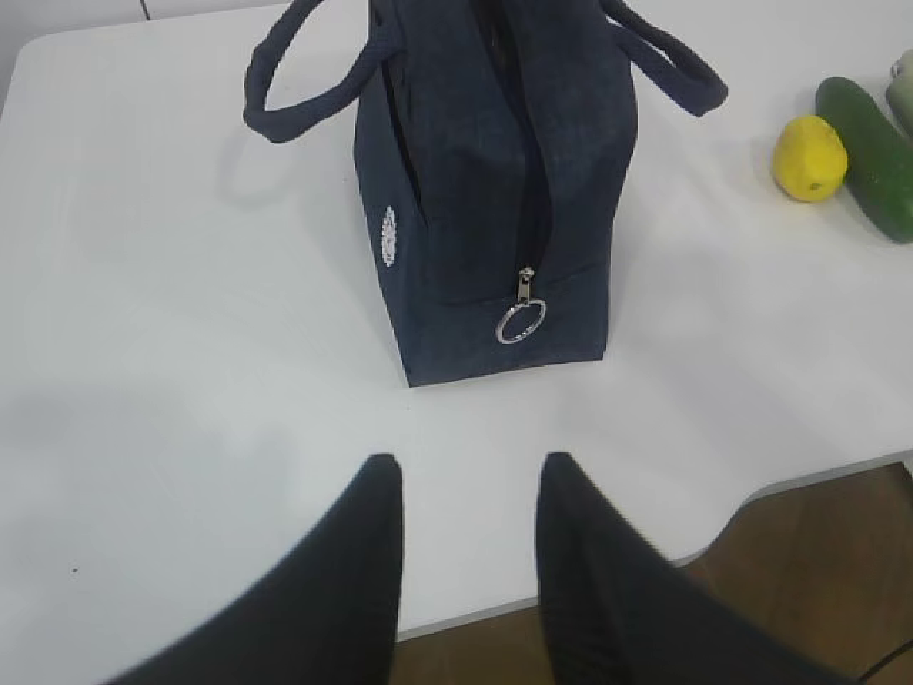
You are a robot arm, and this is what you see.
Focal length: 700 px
> Camera view: the dark navy lunch bag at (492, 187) left or right of the gripper?
right
> Looking at the wrist feed, should the fingers be moved up or down to point at the dark navy lunch bag?
up
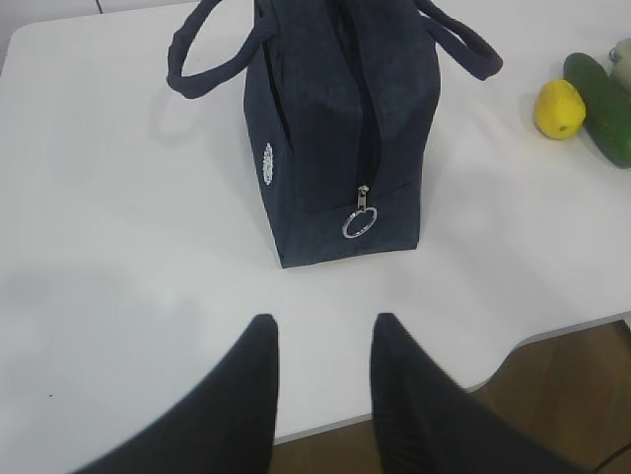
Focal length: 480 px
> Looking at the wrist feed, should the fingers be moved up or down to point at the lunch bag at (335, 119)?
up
